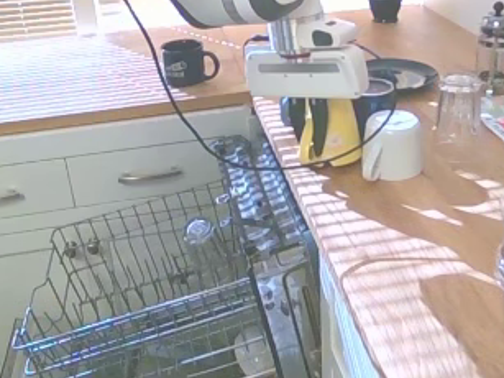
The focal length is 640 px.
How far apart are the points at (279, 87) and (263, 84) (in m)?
0.031
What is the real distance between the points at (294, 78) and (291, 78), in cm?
0.6
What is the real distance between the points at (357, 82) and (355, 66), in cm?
2.4
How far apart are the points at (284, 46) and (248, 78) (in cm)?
11.2
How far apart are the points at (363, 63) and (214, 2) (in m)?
0.235
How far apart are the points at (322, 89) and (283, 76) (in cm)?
7.0
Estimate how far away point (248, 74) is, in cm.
102.0
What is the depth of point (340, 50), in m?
0.907
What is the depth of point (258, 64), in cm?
100.7
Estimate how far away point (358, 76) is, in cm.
92.1
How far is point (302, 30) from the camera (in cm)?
91.6
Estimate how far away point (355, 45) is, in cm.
93.2
